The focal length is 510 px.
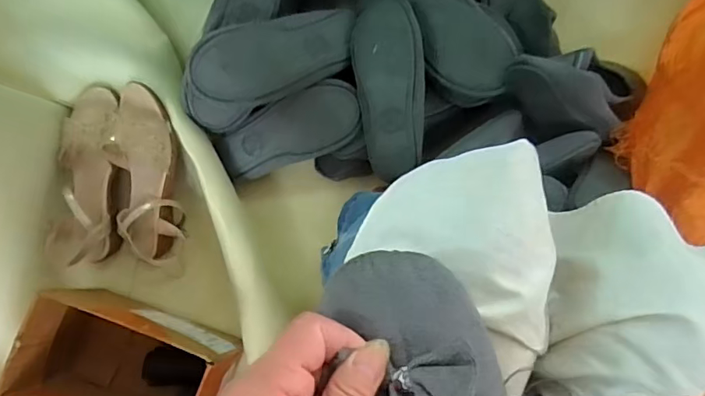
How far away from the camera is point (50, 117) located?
722 mm

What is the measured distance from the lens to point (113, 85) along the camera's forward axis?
738 mm

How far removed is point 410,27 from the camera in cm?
64.5

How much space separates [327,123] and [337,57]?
8.8cm

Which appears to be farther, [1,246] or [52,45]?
[52,45]

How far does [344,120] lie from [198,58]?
202mm

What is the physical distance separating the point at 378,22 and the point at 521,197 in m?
0.414

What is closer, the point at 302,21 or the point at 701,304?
the point at 701,304

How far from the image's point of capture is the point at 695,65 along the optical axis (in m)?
0.672

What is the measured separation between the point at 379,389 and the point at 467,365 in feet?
0.152

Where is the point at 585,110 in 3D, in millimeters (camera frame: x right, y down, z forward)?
(300, -113, 650)

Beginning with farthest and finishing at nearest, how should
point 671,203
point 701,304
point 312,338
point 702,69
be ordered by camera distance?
1. point 702,69
2. point 671,203
3. point 701,304
4. point 312,338

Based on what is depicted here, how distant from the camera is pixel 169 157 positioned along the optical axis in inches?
28.13

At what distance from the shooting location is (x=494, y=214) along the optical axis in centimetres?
31.0

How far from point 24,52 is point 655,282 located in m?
0.873

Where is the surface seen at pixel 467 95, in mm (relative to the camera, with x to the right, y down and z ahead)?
(152, -136, 674)

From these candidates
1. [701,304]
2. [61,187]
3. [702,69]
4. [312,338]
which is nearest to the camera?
[312,338]

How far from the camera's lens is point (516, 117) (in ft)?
2.259

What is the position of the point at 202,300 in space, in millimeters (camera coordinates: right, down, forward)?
(-230, 159, 801)

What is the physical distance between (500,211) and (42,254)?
2.177ft

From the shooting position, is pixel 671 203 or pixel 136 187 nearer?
pixel 671 203

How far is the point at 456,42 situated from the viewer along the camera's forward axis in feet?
2.219

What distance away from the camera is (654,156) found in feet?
2.056
